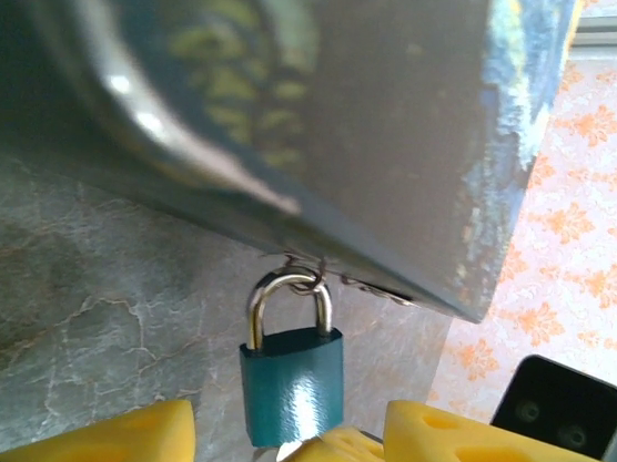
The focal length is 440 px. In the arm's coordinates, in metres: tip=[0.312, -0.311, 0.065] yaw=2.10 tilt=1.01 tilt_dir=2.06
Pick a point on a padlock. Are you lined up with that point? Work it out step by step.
Padlock: pixel (291, 387)
Spot straight below the gripper: (262, 409)
Offset right in the image ~ 0.006 m
Offset up in the image ~ 0.003 m
Image right, in the arm's axes = (cos(yaw), sin(yaw)) = (cos(2.10), sin(2.10)) = (-0.505, 0.863)
Image up, in the arm's axes = (-sin(yaw), cos(yaw)) = (-0.863, -0.505)
Move = offset right * image right + offset up * image up = 0.006 * (-0.505, 0.863) + 0.003 * (-0.863, -0.505) = (-0.006, 0.004) m
New position = tip + move = (0.312, -0.311) + (-0.006, 0.004) = (0.306, -0.307) m
Distance to move = sqrt((-0.006)**2 + 0.004**2) = 0.007 m
Lined up (within 0.02 m)? 0.007 < 0.02, so yes
